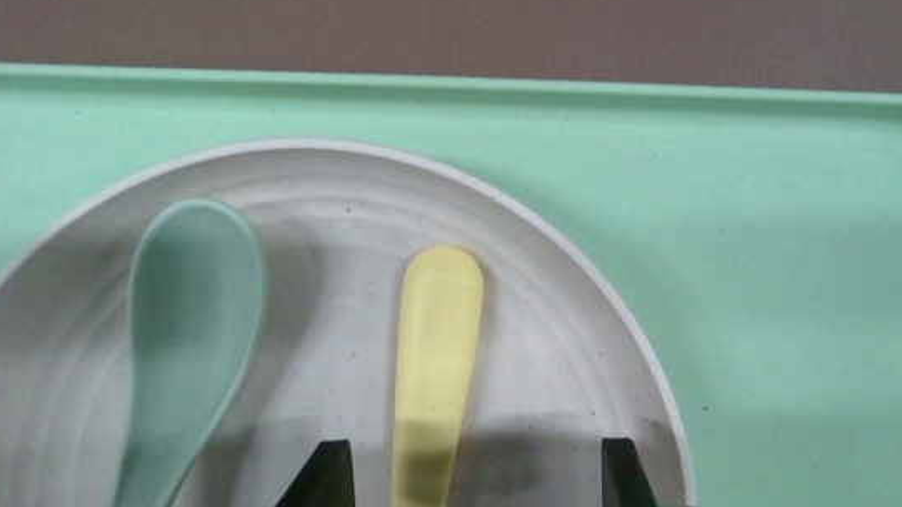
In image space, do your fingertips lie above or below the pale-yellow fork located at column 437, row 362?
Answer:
Below.
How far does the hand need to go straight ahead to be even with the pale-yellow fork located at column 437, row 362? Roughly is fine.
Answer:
About 2 cm.
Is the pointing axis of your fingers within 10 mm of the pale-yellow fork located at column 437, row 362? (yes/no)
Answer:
No.
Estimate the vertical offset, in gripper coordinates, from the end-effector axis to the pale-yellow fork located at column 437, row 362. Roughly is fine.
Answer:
Up: 2 cm.
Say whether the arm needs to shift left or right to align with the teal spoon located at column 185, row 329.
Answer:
Left.
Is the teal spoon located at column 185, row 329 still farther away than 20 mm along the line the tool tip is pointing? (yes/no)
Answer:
No.
